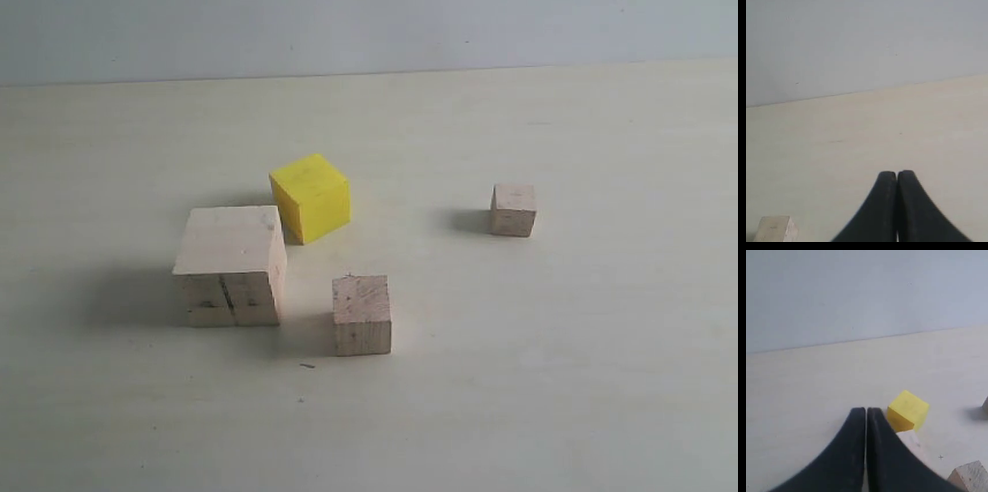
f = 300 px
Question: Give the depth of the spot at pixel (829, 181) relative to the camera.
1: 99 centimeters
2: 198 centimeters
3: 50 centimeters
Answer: 3: 50 centimeters

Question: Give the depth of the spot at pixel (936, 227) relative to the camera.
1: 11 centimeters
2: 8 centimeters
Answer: 2: 8 centimeters

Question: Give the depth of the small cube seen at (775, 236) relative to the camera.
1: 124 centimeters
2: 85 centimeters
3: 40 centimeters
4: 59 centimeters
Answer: 3: 40 centimeters

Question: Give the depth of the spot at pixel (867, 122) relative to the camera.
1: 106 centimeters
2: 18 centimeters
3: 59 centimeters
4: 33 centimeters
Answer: 3: 59 centimeters

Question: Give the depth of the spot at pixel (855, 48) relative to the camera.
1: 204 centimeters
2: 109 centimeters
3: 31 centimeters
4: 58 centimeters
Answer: 4: 58 centimeters

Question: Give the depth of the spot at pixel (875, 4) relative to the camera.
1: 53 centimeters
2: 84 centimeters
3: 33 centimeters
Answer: 1: 53 centimeters

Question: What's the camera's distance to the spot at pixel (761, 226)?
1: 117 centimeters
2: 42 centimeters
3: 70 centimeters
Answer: 2: 42 centimeters

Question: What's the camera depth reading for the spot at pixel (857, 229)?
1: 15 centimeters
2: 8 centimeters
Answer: 2: 8 centimeters

